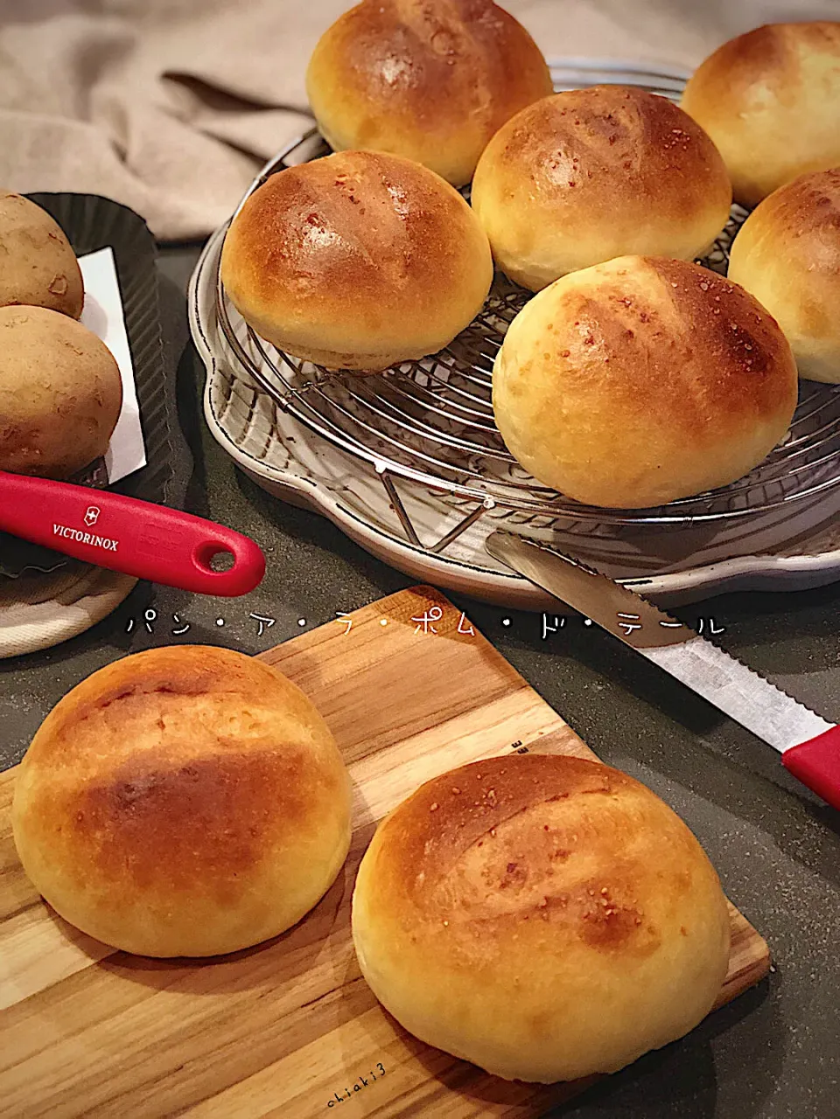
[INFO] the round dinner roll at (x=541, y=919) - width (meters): 0.091
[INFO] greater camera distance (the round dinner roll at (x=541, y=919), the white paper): white paper
